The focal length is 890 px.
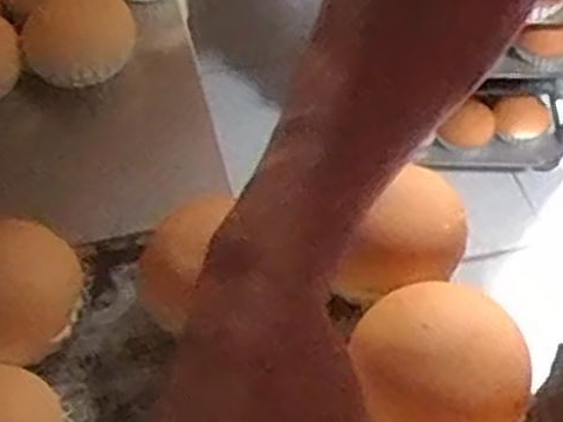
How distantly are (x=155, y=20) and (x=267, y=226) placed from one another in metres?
0.518

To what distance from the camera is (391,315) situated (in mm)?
464

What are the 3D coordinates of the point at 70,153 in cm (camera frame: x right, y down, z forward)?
(-19.2, -5.2, 80.4)

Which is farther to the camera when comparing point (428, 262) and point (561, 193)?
point (561, 193)

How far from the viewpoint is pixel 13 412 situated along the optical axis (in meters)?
0.485

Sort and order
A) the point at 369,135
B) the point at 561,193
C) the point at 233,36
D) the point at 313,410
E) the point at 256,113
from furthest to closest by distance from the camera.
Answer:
the point at 233,36 → the point at 256,113 → the point at 561,193 → the point at 369,135 → the point at 313,410

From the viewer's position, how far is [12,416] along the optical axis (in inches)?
18.99

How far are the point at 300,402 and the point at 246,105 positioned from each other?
1.451 m

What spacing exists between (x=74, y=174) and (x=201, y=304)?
21.84 inches

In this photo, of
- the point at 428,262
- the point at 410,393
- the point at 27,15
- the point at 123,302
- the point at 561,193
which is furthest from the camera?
the point at 561,193

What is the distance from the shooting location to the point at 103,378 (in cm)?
53.6

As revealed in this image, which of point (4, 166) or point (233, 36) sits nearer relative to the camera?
point (4, 166)

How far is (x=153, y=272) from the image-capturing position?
0.508 metres

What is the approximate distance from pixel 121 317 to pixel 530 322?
43.01 inches

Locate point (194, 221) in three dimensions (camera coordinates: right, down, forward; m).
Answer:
(-0.052, 0.006, 0.532)

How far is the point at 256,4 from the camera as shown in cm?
197.7

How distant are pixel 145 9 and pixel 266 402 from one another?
0.560 metres

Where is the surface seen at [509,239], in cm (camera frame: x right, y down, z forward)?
(38.1, 4.6, 153.1)

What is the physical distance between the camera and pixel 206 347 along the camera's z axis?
281 millimetres

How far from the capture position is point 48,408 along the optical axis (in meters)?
0.492

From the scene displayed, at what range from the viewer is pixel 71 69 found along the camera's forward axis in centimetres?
72.7

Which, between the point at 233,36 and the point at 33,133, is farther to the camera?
the point at 233,36

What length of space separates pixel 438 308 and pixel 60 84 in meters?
0.400
